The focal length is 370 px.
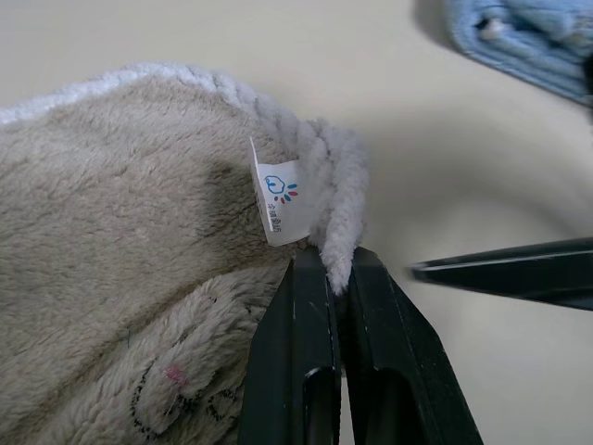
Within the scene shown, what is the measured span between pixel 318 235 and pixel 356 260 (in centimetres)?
1.3

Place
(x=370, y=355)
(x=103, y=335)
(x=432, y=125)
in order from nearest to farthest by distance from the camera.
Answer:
(x=370, y=355), (x=103, y=335), (x=432, y=125)

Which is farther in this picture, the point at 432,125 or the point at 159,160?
the point at 432,125

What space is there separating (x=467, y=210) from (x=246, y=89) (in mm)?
119

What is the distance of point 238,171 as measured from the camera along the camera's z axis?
0.122 meters

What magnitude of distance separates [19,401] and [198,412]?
45 mm

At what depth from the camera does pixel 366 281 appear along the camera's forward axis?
0.237 ft

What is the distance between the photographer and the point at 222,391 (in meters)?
0.079

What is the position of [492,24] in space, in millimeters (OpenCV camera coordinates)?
(133, -136, 246)

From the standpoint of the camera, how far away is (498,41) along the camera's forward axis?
24.7cm

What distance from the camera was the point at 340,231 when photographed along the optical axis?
0.265ft

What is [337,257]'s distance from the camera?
7.7cm

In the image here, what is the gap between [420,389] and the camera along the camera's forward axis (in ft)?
0.188

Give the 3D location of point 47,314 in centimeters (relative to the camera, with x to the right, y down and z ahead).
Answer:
(-6.6, 2.4, 9.7)

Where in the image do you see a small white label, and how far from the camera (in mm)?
(280,199), 105 mm

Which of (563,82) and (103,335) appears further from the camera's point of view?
(563,82)

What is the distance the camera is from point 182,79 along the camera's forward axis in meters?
0.129
